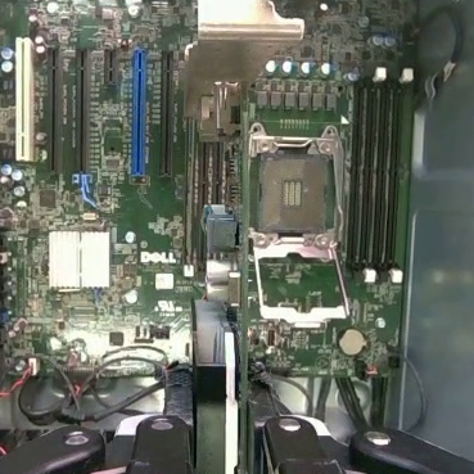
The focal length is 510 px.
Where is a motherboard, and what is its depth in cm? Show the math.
Position in the image: (136, 212)
Edges: (0, 174), (408, 170)
Size in the image = √((408 − 0)² + (174 − 170)²) = 408 px
Real size ≈ 30.3 cm
Distance from the camera = focal length × real size ÷ size in the image = 510 × 30.3 ÷ 408 = 37.9 cm
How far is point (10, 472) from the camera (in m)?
0.086
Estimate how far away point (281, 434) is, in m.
0.100
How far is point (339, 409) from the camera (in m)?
0.418
